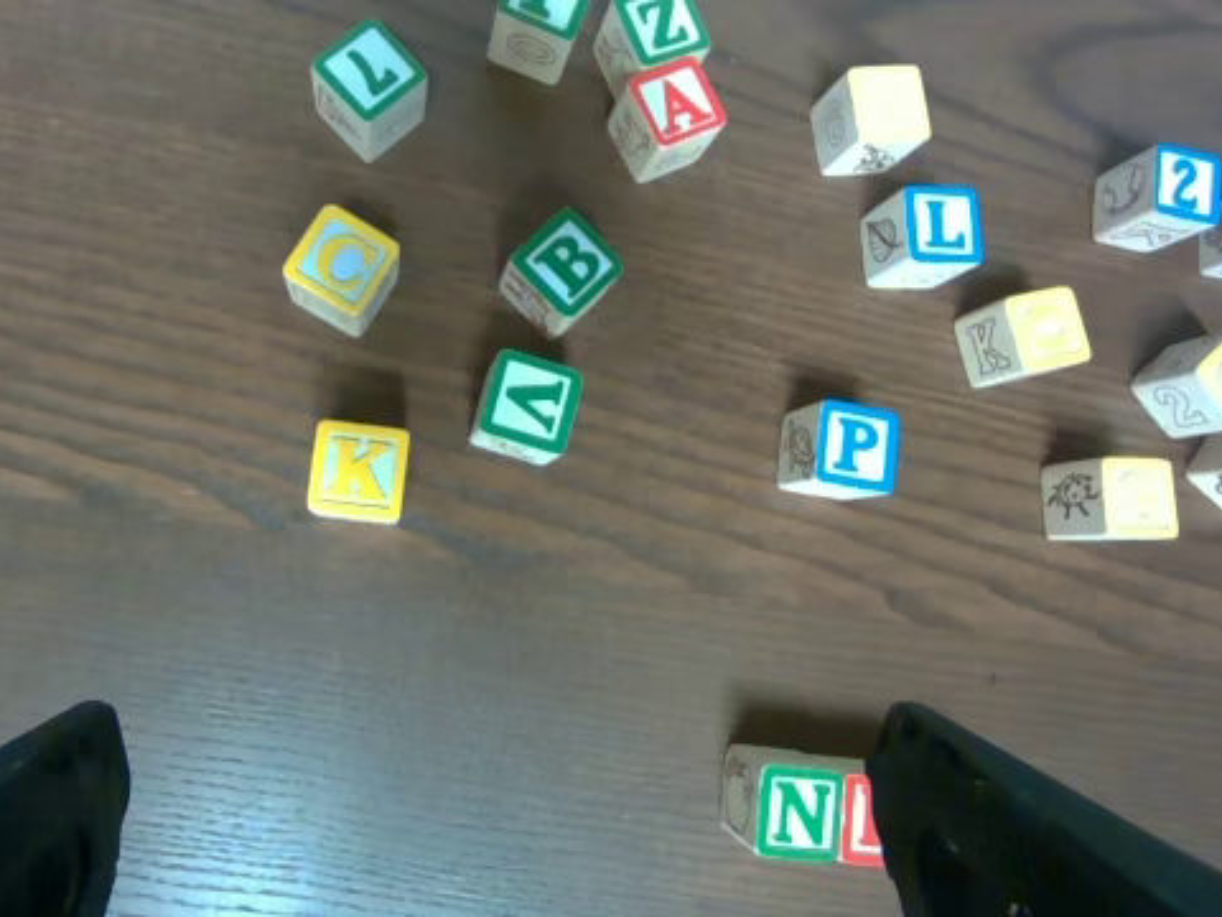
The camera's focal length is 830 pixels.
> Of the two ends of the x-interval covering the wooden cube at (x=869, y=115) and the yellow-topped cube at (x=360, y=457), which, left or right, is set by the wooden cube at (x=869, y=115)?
right
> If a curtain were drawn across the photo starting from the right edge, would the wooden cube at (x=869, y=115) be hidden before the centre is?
yes
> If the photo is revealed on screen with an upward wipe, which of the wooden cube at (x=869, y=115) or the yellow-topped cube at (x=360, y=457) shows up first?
the yellow-topped cube
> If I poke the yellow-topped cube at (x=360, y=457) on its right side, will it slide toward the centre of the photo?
no
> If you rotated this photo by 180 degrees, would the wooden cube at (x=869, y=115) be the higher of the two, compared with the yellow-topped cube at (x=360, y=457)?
no
